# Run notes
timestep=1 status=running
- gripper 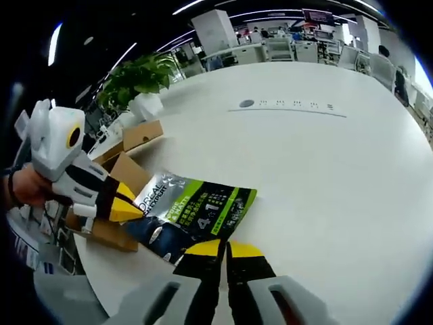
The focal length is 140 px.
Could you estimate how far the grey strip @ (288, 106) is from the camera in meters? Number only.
0.275
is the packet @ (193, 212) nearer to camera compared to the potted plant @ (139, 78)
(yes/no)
yes
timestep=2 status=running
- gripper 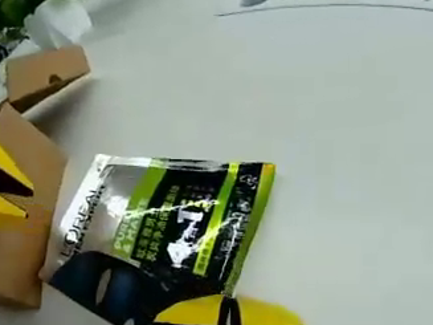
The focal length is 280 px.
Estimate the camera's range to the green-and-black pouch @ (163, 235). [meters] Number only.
0.162
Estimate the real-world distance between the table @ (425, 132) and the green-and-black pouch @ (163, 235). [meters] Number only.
0.173
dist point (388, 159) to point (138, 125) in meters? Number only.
0.197
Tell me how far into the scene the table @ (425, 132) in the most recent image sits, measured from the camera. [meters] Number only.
0.135
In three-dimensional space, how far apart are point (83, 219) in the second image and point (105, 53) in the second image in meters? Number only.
0.299
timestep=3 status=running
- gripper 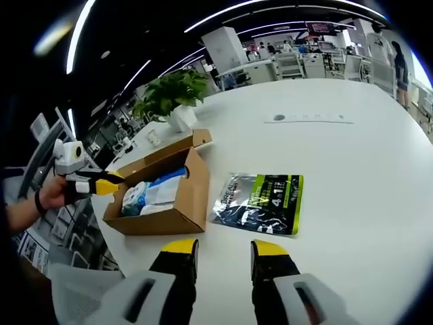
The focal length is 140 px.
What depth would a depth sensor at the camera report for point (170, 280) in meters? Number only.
0.052
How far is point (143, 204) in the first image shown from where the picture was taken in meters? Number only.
0.168
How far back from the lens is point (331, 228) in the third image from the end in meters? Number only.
0.120
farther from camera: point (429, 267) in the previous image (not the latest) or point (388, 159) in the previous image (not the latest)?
point (388, 159) in the previous image (not the latest)
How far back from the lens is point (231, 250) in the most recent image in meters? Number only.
0.203
